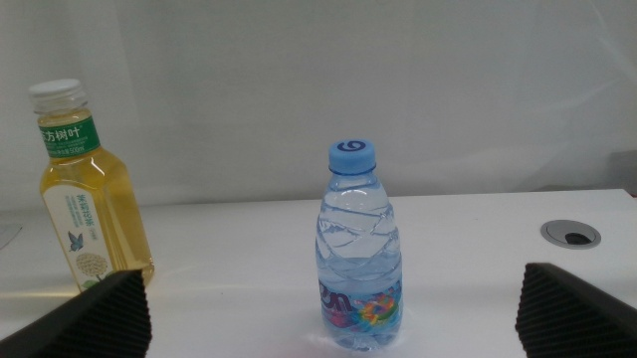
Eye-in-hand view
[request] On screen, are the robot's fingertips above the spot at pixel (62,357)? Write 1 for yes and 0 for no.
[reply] 1
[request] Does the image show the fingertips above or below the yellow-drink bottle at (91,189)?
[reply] below
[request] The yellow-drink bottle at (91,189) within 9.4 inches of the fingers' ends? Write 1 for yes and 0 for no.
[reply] 0
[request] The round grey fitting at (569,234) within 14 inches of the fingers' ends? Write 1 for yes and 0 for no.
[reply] 0
